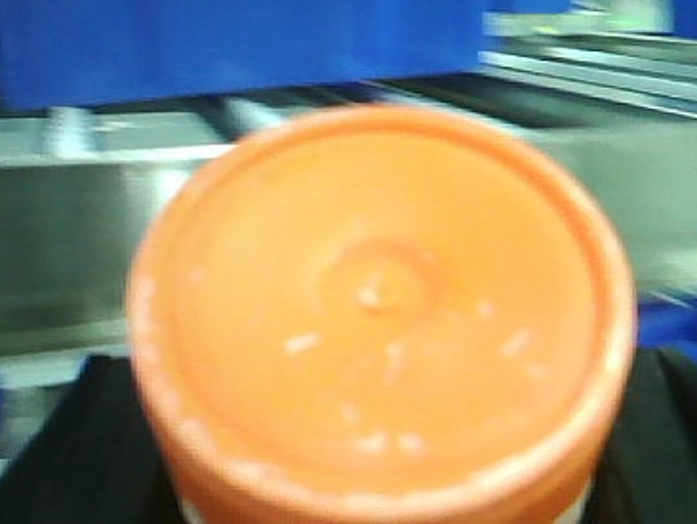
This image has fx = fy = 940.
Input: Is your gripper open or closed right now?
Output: The dark fingers are spread apart, one on each side of the view, so it looks open.
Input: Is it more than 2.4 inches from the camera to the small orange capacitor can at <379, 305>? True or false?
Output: true
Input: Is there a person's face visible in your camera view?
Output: No, there isn't.
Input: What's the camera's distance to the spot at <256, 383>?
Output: It's 3.2 inches away.
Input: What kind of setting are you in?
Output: It looks like an industrial workspace, with metal rails and blue bins or panels in the background.
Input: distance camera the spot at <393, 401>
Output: Close to 3.2 inches.
